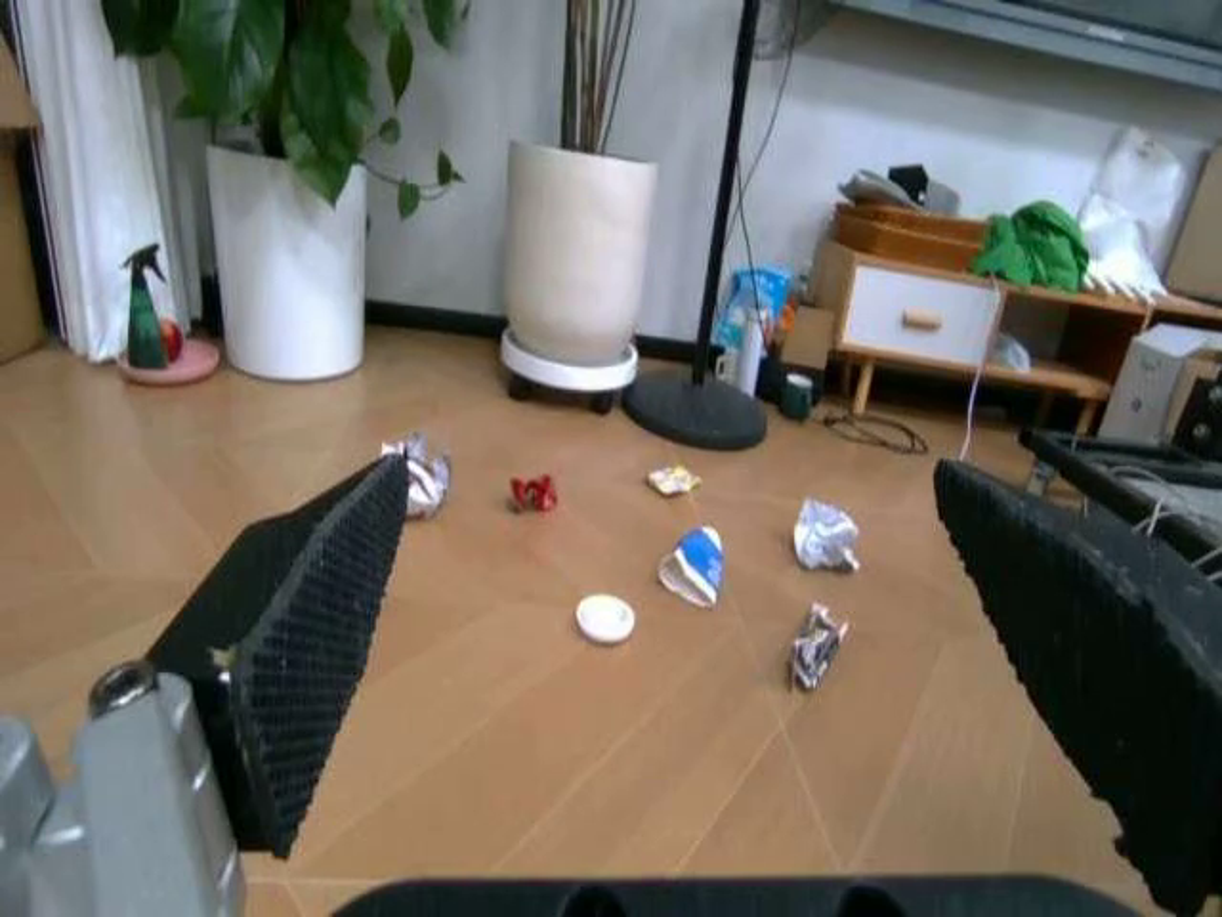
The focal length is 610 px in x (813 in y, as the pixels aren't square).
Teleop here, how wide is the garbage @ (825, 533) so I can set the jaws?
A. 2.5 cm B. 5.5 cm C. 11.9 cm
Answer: C
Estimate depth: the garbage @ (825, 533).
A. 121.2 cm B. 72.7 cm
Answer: A
